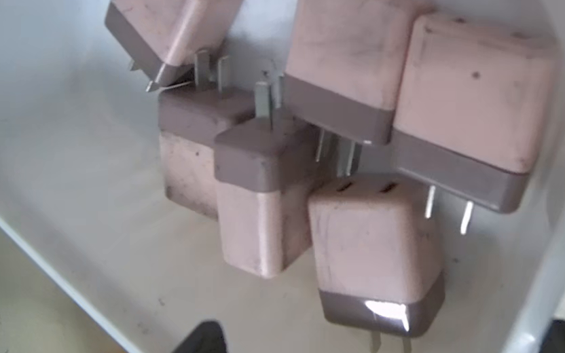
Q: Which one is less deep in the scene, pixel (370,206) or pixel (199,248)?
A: Pixel (370,206)
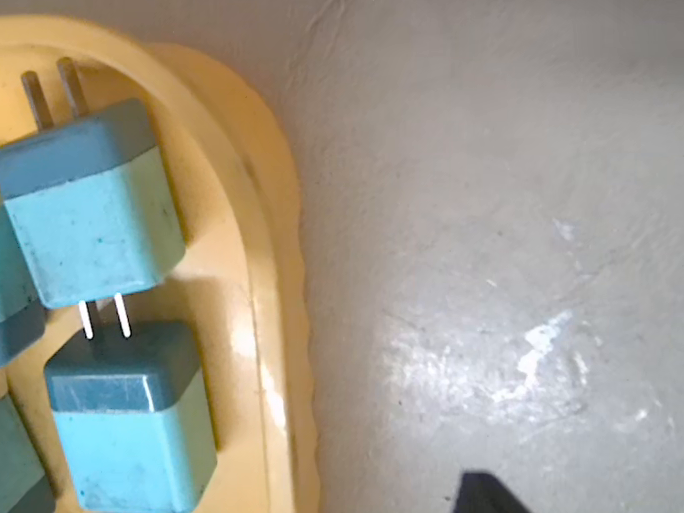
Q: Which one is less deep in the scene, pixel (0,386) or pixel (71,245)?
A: Pixel (71,245)
